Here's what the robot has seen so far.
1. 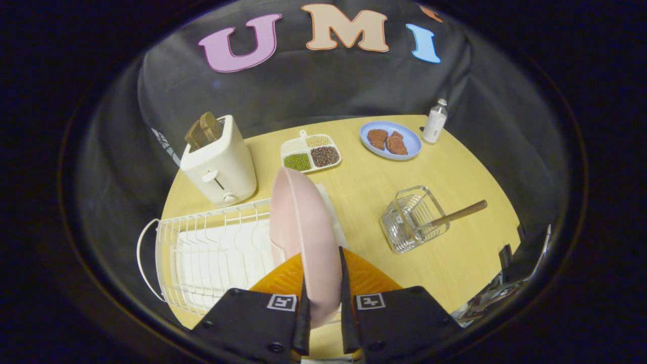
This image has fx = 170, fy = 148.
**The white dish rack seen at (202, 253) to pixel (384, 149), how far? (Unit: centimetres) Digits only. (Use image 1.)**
58.0

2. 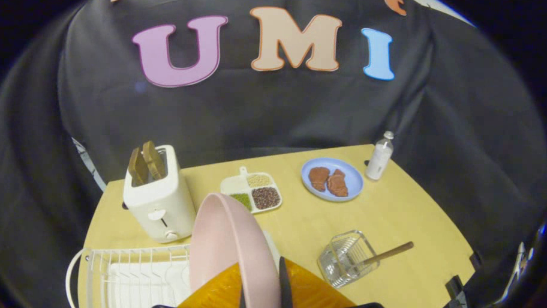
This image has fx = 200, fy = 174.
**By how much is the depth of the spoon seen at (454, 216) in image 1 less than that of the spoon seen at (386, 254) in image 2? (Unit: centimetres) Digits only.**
5.4

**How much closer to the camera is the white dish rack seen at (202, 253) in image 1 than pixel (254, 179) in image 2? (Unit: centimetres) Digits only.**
32.4

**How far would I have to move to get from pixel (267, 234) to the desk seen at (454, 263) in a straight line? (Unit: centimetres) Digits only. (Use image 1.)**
40.4

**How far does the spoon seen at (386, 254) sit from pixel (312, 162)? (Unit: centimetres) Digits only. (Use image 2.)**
46.2

